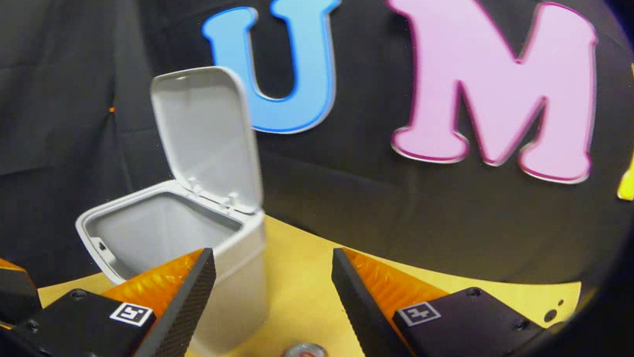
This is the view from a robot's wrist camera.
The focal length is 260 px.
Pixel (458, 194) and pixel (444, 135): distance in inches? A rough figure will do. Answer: 5 in
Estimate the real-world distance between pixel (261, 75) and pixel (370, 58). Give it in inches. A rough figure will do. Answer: 9 in
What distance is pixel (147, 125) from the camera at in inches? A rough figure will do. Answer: 24 in
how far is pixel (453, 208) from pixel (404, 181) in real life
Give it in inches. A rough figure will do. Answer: 4 in
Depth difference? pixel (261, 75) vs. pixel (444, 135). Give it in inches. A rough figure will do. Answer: 4 in
